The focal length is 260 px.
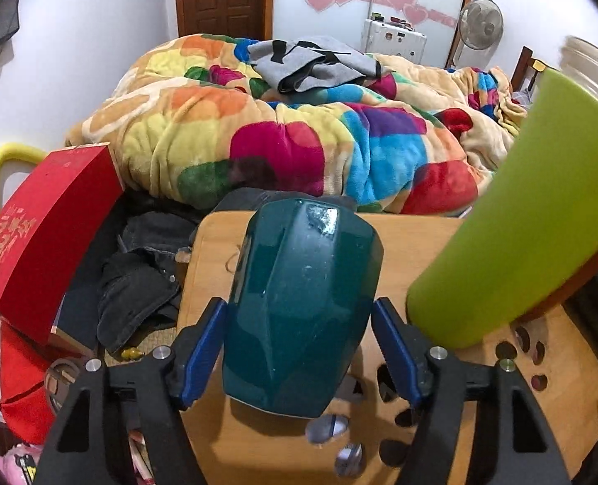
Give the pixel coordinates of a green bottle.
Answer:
(521, 217)

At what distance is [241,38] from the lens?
668 mm

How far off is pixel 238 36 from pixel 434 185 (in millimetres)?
2461

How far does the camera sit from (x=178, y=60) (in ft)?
1.833

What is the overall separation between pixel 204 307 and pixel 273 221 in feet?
0.282

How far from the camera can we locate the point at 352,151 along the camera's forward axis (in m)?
0.352

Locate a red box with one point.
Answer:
(48,239)

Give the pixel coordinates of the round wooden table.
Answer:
(259,457)

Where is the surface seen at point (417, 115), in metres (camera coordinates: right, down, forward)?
(0.230, -0.245, 0.413)

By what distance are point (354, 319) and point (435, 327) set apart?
0.068m

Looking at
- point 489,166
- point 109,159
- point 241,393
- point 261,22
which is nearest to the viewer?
point 241,393

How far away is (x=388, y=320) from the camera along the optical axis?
0.307 feet

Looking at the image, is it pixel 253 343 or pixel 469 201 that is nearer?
pixel 253 343

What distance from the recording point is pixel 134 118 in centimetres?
29.6

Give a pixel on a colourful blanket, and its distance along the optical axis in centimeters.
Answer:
(301, 134), 33.8 centimeters

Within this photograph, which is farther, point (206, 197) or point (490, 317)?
point (206, 197)

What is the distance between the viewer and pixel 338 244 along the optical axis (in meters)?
0.102

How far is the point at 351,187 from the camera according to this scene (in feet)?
1.198

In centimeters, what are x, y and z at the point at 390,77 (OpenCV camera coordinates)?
(23.3, -42.4, 52.4)

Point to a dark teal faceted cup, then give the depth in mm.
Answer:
[301,305], 93 mm

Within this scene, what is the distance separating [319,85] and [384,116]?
190mm

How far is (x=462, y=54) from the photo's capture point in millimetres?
1322
